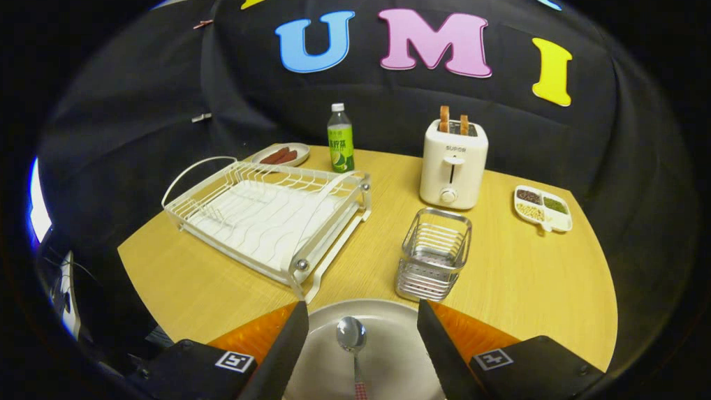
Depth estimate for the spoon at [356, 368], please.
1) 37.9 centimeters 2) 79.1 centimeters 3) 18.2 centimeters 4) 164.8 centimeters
3) 18.2 centimeters
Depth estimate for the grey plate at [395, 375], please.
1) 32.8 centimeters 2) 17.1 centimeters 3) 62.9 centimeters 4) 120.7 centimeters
2) 17.1 centimeters
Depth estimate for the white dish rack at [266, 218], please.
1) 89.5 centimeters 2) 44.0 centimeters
2) 44.0 centimeters
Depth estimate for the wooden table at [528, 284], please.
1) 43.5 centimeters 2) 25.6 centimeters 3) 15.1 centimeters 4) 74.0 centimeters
2) 25.6 centimeters
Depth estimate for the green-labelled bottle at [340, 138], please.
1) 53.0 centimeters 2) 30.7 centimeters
1) 53.0 centimeters
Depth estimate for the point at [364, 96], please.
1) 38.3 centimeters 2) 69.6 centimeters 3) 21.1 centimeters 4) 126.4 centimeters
2) 69.6 centimeters
